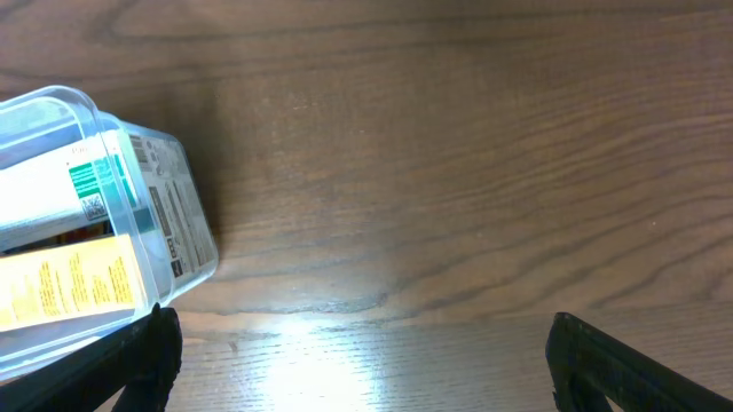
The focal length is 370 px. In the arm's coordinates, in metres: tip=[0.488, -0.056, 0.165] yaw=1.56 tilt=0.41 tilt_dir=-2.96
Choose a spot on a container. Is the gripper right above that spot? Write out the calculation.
Container: pixel (108, 247)
Spot straight below the gripper: (384, 247)
Error right in the image ≈ -0.140 m
Error up in the image ≈ 0.008 m
Image right, in the arm's axes = (cos(yaw), sin(yaw)) = (cos(1.56), sin(1.56)) = (0.011, 1.000)
Image up, in the arm's axes = (-sin(yaw), cos(yaw)) = (-1.000, 0.011)
Move = error right · image right + error up · image up = -0.140 · (0.011, 1.000) + 0.008 · (-1.000, 0.011) = (-0.010, -0.140) m
Target = tip + move = (0.488, -0.056) + (-0.010, -0.140) = (0.478, -0.196) m
Length of the move = √((-0.010)² + (-0.140)²) = 0.140 m
Lined up (within 0.02 m)? 0.140 ≥ 0.02, so no
